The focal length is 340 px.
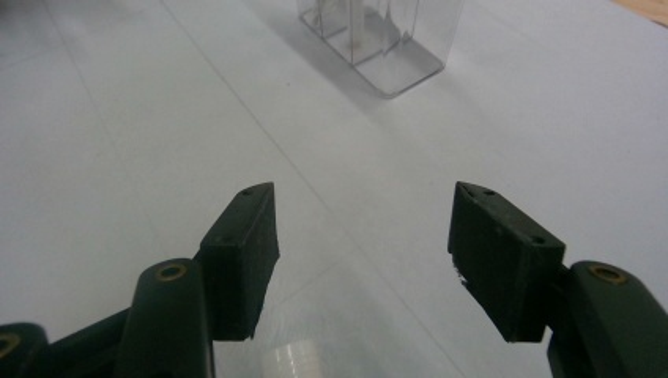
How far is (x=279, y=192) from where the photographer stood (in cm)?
21.2

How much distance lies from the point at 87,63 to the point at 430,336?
1.081ft

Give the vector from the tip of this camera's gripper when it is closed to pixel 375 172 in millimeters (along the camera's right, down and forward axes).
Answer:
(18, -19, 103)

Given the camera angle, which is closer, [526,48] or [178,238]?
[178,238]

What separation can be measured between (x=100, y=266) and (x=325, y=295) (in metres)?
0.13

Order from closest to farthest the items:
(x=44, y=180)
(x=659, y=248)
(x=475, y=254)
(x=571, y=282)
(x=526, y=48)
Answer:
1. (x=571, y=282)
2. (x=475, y=254)
3. (x=659, y=248)
4. (x=44, y=180)
5. (x=526, y=48)

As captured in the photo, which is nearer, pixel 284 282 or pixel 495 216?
pixel 495 216

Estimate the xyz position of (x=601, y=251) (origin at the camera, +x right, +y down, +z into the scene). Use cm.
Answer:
(14.5, 3.3, 18.4)

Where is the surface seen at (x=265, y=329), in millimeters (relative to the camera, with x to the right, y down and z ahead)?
(-34, 71, 173)

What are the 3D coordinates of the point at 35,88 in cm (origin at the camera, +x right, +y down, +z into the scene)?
(-23.8, -8.0, 27.1)

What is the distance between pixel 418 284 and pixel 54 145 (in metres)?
0.26

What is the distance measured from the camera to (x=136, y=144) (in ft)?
0.78

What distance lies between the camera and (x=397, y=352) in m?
0.17

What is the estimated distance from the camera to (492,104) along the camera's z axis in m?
0.23

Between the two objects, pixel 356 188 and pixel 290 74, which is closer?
pixel 356 188

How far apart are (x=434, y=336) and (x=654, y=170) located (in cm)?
17.0

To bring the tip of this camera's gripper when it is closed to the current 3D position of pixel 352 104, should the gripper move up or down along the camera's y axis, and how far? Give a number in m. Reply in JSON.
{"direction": "up", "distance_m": 0.068}

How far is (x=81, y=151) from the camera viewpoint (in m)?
0.24

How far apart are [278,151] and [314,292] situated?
95 mm

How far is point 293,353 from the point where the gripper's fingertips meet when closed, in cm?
7.6

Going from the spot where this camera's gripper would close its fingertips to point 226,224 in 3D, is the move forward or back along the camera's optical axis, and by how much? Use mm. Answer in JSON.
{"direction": "back", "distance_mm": 34}

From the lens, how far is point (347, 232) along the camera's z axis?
0.20 meters

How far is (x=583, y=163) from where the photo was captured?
210 millimetres

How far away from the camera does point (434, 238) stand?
7.56 inches

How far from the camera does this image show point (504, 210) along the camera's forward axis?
0.08m

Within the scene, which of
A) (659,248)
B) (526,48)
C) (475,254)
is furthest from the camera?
(526,48)

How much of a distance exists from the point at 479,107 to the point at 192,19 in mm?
255
